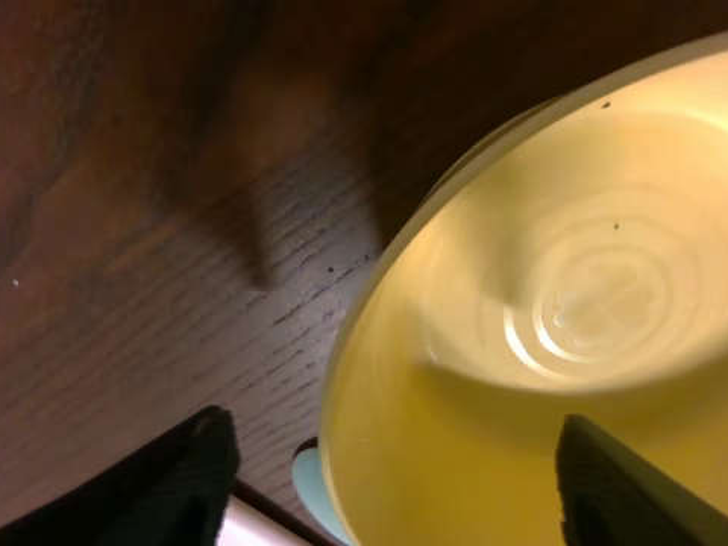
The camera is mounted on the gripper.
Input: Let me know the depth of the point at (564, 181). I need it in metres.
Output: Around 0.098 m.
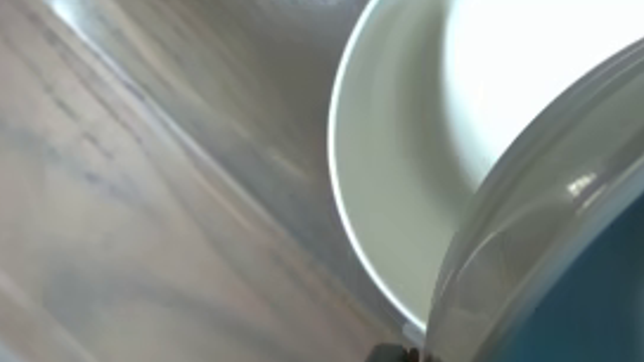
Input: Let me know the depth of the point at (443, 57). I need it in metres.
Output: Around 0.208 m.
